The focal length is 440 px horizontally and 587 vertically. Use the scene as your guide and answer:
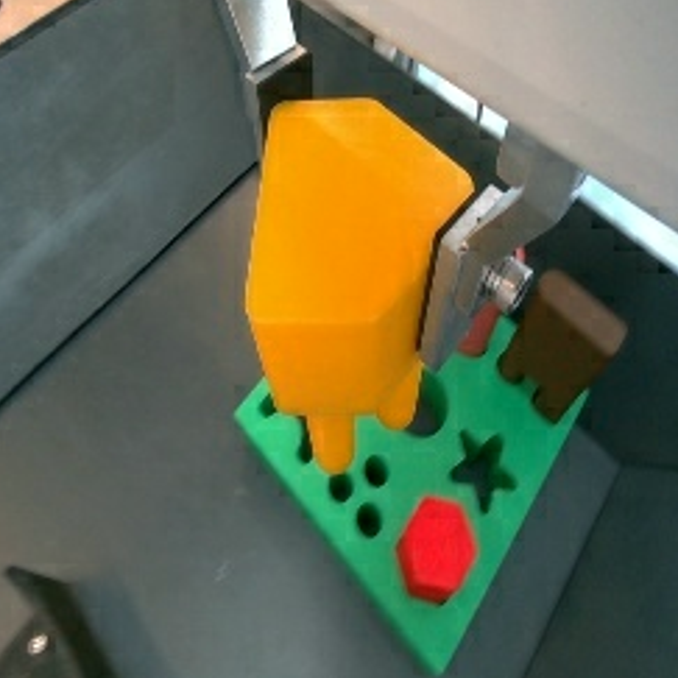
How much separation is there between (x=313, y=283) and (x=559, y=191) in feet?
0.19

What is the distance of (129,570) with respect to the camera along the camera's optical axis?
389 millimetres

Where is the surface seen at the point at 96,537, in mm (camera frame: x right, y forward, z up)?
(-225, 400, -138)

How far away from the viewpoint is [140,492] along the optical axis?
415 mm

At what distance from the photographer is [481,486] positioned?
1.201 ft

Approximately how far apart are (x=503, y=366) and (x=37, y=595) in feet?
1.33

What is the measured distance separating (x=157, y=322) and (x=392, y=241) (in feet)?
1.41

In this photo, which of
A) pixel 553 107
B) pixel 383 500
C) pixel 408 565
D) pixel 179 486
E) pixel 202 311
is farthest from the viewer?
pixel 202 311

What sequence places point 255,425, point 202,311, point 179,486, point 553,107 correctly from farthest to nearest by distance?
point 202,311, point 179,486, point 255,425, point 553,107

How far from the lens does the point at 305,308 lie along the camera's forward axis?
0.11 meters

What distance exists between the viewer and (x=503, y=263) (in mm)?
111

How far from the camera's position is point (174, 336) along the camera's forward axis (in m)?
0.48

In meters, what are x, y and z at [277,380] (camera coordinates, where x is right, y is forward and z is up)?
(-0.017, 0.124, -0.009)

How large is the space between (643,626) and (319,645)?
24.9 centimetres

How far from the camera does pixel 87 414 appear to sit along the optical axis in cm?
44.5

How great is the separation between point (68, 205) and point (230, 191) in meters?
0.18

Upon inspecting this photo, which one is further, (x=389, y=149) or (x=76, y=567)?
(x=76, y=567)

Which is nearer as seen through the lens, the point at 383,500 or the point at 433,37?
the point at 433,37

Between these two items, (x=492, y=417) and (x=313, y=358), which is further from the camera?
(x=492, y=417)

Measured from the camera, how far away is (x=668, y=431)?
0.37 m

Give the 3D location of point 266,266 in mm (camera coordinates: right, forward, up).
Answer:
(-19, 112, 14)

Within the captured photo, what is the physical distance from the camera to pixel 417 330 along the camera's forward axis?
131 mm

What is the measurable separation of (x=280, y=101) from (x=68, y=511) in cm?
39.9
